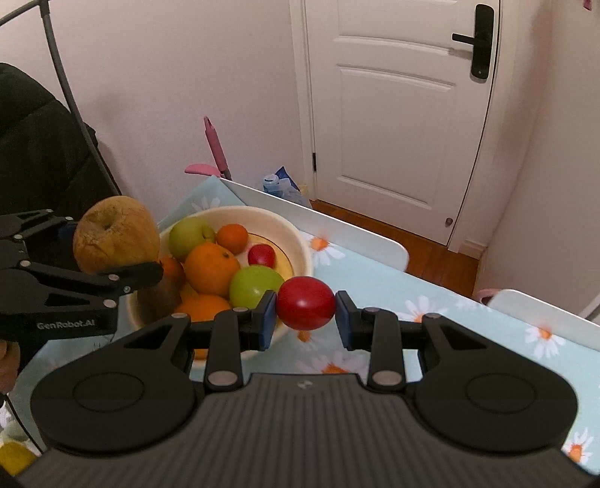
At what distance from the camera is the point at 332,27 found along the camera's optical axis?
0.90m

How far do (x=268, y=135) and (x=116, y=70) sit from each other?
0.71 metres

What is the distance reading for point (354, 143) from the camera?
1.22 meters

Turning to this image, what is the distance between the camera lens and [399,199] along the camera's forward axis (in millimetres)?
1272

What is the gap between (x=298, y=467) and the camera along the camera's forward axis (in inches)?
1.30

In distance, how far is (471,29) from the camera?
2.042 ft

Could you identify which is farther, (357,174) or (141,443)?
(357,174)

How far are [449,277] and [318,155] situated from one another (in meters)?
0.87

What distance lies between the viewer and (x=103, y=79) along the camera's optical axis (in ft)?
1.61

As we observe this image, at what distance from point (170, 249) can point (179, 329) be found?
23.9 cm

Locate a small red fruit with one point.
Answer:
(261,255)

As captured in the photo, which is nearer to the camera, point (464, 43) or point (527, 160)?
point (464, 43)

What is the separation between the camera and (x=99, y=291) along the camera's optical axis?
0.13 m

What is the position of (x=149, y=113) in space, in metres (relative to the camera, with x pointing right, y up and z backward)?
(-0.436, 0.330, -0.659)

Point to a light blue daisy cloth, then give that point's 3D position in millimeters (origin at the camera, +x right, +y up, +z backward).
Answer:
(468,311), at (168, -83, -241)

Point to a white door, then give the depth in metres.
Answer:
(394, 112), 1.008 metres

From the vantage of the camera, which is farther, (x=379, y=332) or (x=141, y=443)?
(x=379, y=332)

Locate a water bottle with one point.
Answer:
(270, 184)

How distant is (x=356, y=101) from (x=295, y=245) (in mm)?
982

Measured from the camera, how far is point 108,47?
18.01 inches

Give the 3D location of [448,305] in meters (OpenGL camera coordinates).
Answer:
(0.146, -0.076, -0.250)

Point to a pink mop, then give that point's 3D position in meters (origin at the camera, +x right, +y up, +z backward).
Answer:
(215, 150), at (-0.168, 0.152, -0.503)
